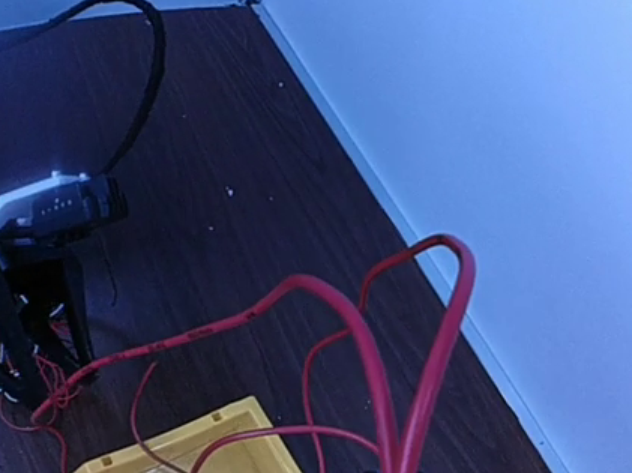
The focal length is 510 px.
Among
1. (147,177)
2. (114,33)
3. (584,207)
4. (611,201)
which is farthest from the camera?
(114,33)

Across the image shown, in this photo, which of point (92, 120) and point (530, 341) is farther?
point (92, 120)

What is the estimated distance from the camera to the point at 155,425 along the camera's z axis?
41.0cm

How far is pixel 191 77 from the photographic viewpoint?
65.4 centimetres

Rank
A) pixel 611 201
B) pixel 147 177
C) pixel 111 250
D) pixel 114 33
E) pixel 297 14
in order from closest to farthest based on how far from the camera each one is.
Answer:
pixel 611 201, pixel 111 250, pixel 147 177, pixel 114 33, pixel 297 14

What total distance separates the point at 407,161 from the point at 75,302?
43.6cm

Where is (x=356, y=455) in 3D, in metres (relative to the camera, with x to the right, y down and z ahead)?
(0.034, 0.206, 0.449)

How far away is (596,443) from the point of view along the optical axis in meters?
0.462

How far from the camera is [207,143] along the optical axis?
1.970 feet

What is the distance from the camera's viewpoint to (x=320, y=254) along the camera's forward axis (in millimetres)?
564

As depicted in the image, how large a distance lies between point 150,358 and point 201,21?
525 millimetres

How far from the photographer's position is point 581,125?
0.409m

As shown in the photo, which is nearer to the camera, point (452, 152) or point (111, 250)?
point (111, 250)

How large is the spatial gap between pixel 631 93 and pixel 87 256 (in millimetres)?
524

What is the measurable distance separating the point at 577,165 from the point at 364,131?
317 millimetres

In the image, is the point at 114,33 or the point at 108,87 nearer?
the point at 108,87

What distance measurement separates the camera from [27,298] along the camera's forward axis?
1.022 ft

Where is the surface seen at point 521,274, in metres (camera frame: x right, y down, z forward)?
(0.217, 0.041, 0.508)

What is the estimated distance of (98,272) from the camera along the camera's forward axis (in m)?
0.469

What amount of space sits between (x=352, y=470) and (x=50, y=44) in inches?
25.43

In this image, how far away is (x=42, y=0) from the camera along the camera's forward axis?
64.4 centimetres

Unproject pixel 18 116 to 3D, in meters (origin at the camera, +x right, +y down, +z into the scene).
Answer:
(-0.361, -0.139, 0.532)

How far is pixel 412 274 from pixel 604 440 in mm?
294
